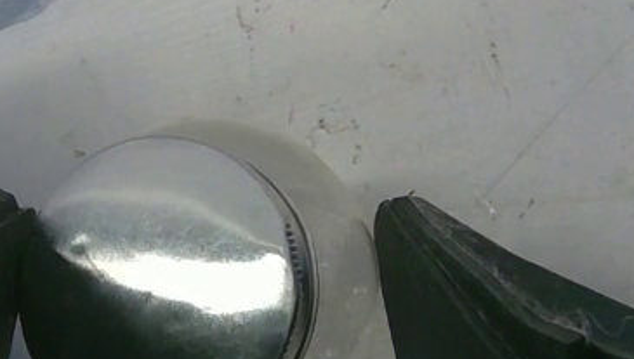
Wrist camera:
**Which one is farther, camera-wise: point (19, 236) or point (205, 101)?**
Point (205, 101).

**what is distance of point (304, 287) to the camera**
11.9 cm.

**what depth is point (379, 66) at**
26.2 cm.

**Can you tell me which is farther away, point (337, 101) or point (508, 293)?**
Point (337, 101).

